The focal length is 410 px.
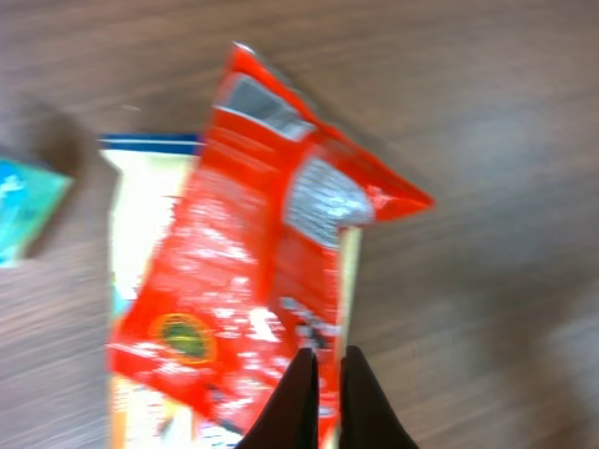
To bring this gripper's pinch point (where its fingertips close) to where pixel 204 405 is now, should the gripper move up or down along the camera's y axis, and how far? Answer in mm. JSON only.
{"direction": "down", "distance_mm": 50}

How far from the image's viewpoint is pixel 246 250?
0.558 feet

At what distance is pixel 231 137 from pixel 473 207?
6.54 inches

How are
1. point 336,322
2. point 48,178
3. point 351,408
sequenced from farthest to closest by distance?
point 48,178
point 336,322
point 351,408

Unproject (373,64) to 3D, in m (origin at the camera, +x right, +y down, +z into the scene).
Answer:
(0.043, -0.092, 0.228)

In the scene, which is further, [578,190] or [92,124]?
[578,190]

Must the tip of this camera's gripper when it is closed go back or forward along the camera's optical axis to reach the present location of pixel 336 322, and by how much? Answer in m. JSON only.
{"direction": "forward", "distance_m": 0.066}

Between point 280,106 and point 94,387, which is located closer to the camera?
point 280,106

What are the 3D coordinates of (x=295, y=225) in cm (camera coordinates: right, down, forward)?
(-0.1, 0.0, 15.6)

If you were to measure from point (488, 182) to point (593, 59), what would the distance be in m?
0.112

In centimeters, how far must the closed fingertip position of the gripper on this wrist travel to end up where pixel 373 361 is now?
17.8

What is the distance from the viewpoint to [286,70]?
0.220m

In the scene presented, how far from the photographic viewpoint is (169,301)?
0.605ft

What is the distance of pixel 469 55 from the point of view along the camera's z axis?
9.38 inches

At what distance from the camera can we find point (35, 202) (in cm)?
19.9

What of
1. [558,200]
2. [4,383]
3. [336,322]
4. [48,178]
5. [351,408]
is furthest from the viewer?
[558,200]

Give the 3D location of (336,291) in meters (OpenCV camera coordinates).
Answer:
(0.014, 0.026, 0.157)

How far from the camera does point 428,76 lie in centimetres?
23.5

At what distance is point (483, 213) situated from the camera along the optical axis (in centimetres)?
25.7

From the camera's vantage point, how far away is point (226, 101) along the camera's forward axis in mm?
175

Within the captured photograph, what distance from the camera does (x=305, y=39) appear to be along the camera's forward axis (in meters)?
0.219

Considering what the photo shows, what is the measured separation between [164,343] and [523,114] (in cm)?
25.0

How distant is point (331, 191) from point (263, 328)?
0.068 metres

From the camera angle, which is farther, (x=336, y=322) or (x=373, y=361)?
(x=373, y=361)

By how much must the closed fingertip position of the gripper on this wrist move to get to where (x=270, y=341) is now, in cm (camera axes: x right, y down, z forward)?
(-1.9, 1.6, 8.0)

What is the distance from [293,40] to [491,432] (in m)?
0.300
